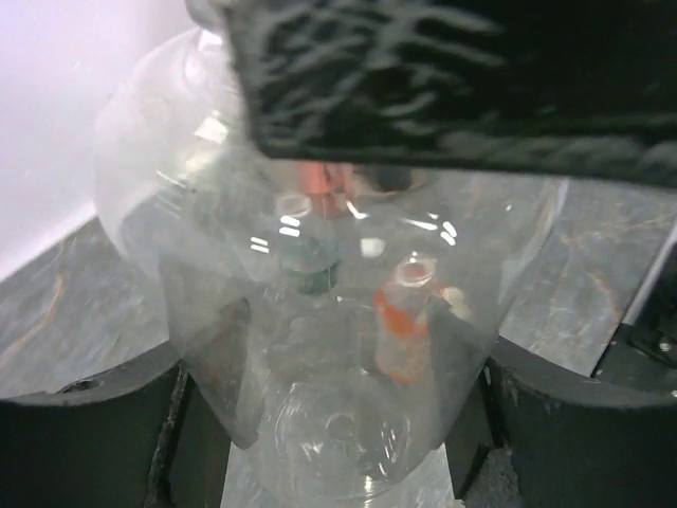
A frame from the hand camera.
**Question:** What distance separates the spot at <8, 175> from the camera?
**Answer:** about 56.8cm

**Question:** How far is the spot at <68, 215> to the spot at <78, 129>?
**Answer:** about 14.1cm

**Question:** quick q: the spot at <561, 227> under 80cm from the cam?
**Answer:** yes

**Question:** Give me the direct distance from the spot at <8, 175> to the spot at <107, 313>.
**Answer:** about 23.6cm

